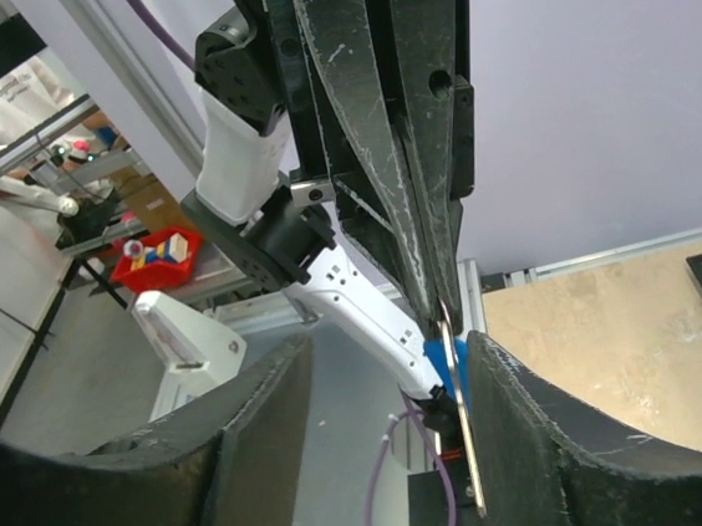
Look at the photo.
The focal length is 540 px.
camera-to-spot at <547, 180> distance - 764 mm.
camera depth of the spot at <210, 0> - 660 mm.
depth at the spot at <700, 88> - 653 mm.
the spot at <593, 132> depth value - 707 mm.
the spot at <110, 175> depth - 1155 mm.
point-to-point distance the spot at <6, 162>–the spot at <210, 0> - 567 mm.
